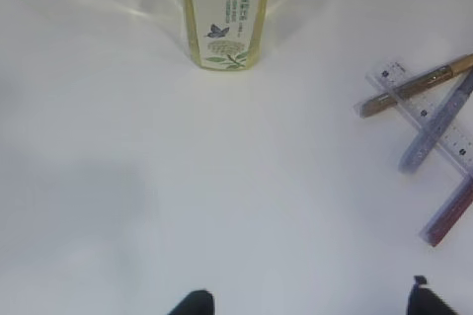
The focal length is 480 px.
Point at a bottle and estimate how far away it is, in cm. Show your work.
Location: (225, 5)
Opposite edges: (187, 23), (262, 23)
Apparent size = 262 - 187 = 75 px
True size: about 5.3 cm
Distance from the camera = focal length * true size / apparent size = 480 * 5.3 / 75 = 33.9 cm
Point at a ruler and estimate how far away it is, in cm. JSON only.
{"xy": [387, 76], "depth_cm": 44.7}
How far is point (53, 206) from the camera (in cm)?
38.6
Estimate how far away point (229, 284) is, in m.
0.40
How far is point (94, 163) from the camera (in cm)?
39.7
